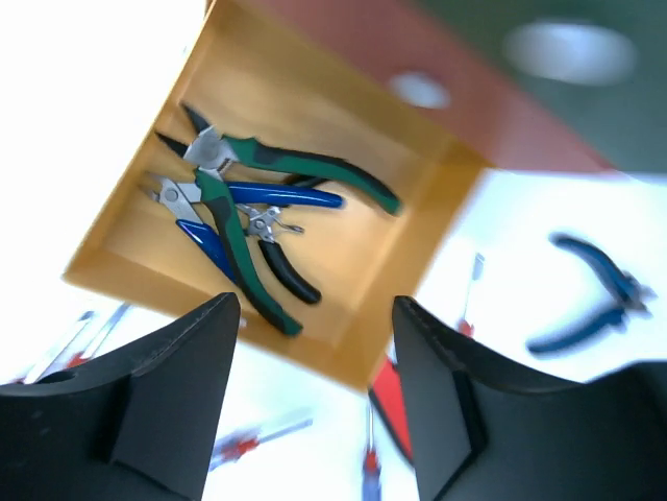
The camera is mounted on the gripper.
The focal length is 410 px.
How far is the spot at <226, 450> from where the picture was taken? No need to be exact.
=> I'd estimate 30 cm.
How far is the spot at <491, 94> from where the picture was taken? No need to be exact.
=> I'd estimate 17 cm.
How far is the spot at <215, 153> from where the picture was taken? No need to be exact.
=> I'd estimate 24 cm.
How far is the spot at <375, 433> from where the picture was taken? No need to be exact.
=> I'd estimate 36 cm.
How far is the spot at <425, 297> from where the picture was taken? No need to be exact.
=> I'd estimate 35 cm.
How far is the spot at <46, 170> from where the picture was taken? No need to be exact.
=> I'd estimate 24 cm.
